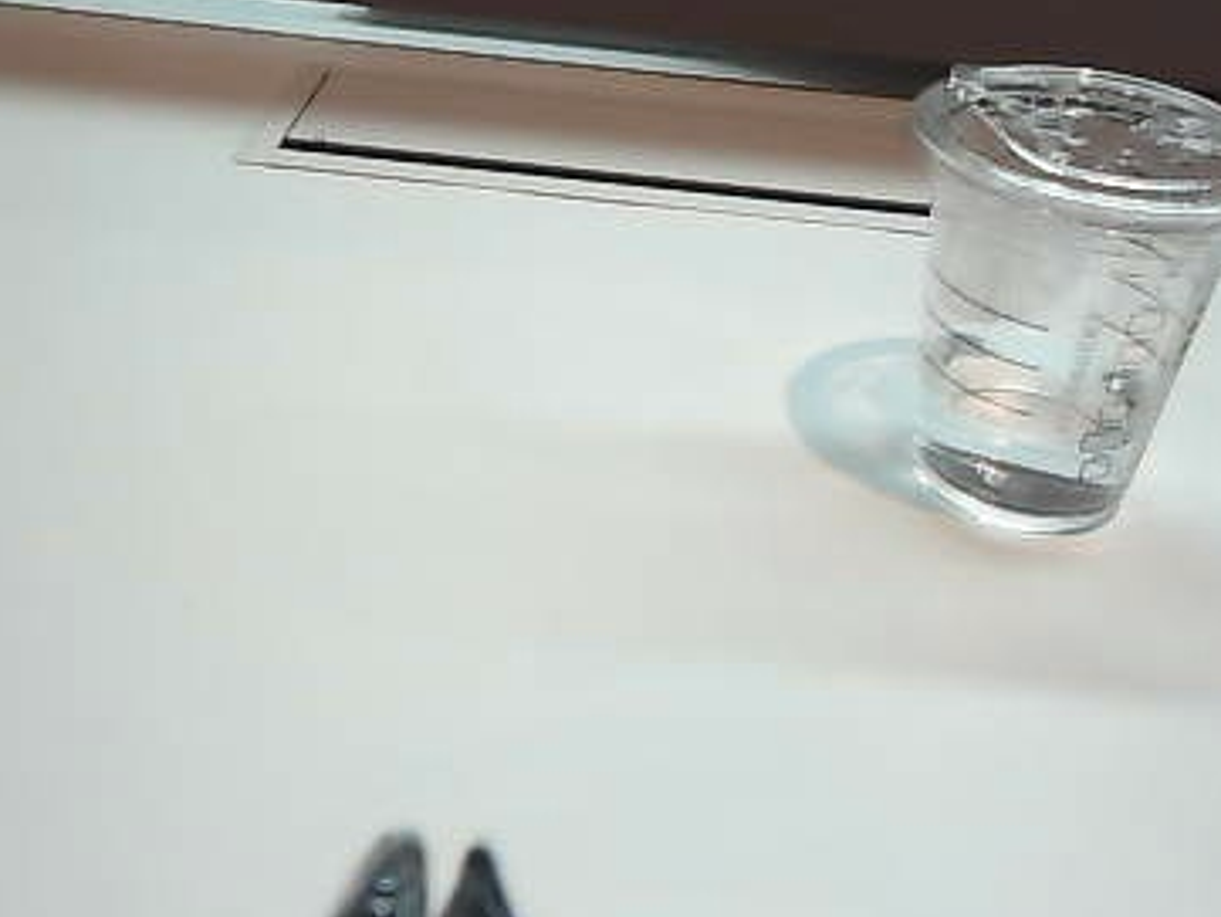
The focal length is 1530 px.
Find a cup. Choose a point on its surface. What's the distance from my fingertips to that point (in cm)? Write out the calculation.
Where the fingertips would meet: at (440, 903), depth ~ 9.5 cm
Cup: at (1090, 191), depth ~ 36.9 cm
Forward = object depth - fingertip depth = 36.9 - 9.5 = 27.4 cm
Right of the fingertips ~ 12.9 cm
Down from the fingertips ~ -6.1 cm
Total distance = sqrt(forward**2 + right**2 + down**2) = sqrt(27.4**2 + 12.9**2 + (-6.1)**2) = 30.9 cm
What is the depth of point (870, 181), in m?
0.64
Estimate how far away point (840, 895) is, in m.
0.30
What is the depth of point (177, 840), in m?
0.30
